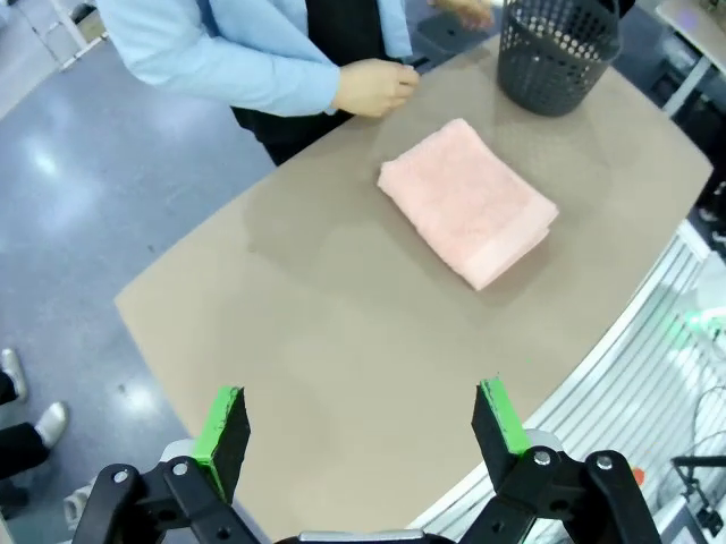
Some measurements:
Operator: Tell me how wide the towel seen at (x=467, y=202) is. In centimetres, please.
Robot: 24.4
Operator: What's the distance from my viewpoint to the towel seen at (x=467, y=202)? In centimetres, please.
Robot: 61.9
